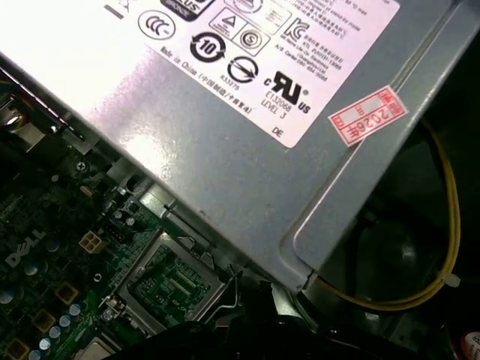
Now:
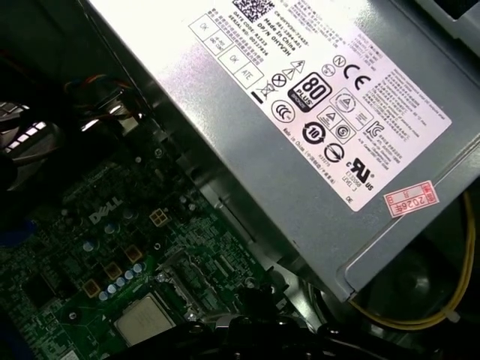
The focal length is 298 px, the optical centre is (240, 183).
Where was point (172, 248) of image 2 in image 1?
[117, 276]
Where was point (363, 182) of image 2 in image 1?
[294, 104]
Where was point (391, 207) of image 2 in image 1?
[342, 132]
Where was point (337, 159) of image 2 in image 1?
[248, 78]
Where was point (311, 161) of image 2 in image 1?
[210, 87]
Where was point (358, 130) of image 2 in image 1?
[272, 34]
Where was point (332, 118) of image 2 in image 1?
[232, 24]
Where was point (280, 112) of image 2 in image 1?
[152, 26]
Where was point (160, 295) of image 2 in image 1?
[109, 337]
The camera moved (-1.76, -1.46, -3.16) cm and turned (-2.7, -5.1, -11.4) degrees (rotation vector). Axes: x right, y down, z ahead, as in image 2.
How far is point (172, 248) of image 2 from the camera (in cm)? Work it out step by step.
Match in image 1: (117, 276)
Lens distortion: small
Without the rotation = (117, 276) rotated by (2.7, 5.1, 11.4) degrees = (134, 236)
Shift in x = 134 − 172 = -38 px
Pixels from centre = 134 − 240 = -106 px
Depth = (focal length × move right − pixels from centre × move ahead) ÷ shift = (298 × (-1.76) − (-106) × (-3.16)) ÷ (-38) = (-524.48 − 334.96) ÷ (-38) = -859.44 ÷ (-38) = 22.6 cm
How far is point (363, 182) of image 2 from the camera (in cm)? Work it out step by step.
Match in image 1: (294, 104)
Lens distortion: small
Without the rotation = (294, 104) rotated by (2.7, 5.1, 11.4) degrees = (339, 102)
Shift in y = 102 − 182 = -80 px
Pixels from centre = 102 − 183 = -81 px
Depth = (focal length × move down − pixels from centre × move ahead) ÷ shift = (298 × (-1.46) − (-81) × (-3.16)) ÷ (-80) = (-435.08 − 255.96) ÷ (-80) = -691.04 ÷ (-80) = 8.6 cm
